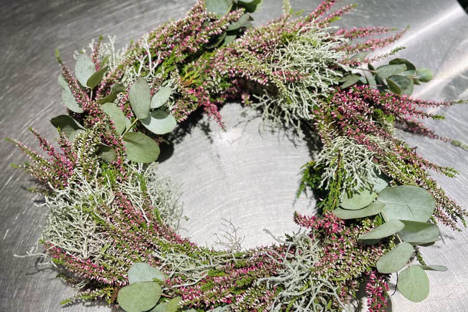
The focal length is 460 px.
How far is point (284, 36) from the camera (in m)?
0.422
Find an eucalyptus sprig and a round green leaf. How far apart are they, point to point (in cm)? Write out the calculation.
Eucalyptus sprig: pixel (402, 225), depth ≈ 36.1 cm
Round green leaf: pixel (407, 203), depth ≈ 37.7 cm
Difference in the image plane ≈ 1.9 cm
Depth difference = 37.7 - 36.1 = 1.6 cm
Distance = √(difference in the image plane² + depth difference²) = √(1.9² + 1.6²) = 2.5 cm
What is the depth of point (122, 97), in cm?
40.7
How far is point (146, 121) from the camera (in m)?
0.409
